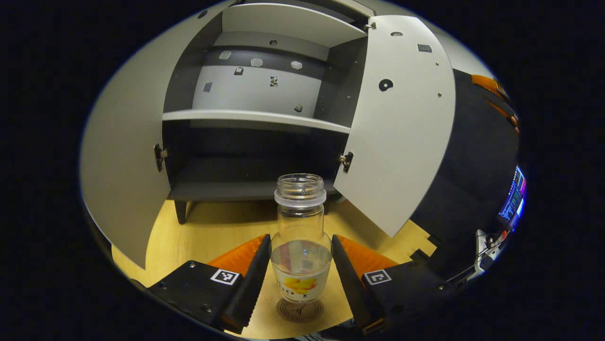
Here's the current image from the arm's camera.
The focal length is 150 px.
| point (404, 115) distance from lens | 22.2 centimeters |
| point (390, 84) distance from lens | 23.9 centimeters |
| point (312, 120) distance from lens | 33.1 centimeters |
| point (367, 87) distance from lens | 30.8 centimeters |
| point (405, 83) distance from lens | 20.5 centimeters |
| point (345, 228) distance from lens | 40.2 centimeters |
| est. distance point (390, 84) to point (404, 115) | 10.0 centimeters |
